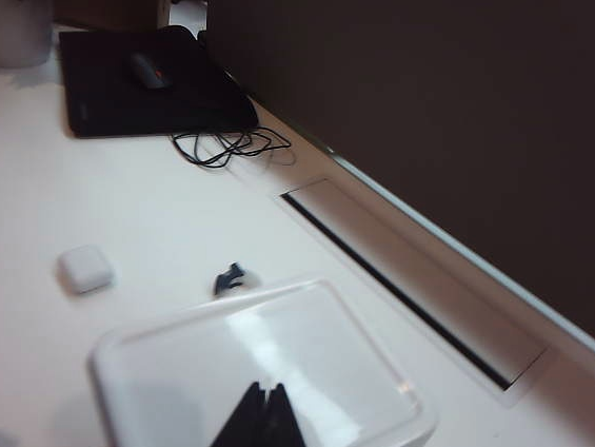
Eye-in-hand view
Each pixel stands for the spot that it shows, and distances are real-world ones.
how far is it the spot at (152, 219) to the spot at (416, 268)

34.0 centimeters

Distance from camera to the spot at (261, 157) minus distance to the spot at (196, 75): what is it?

-12.1 centimeters

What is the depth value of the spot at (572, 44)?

43.2 centimeters

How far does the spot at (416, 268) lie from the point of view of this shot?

61.2 centimeters

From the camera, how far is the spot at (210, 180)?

68.5 centimeters

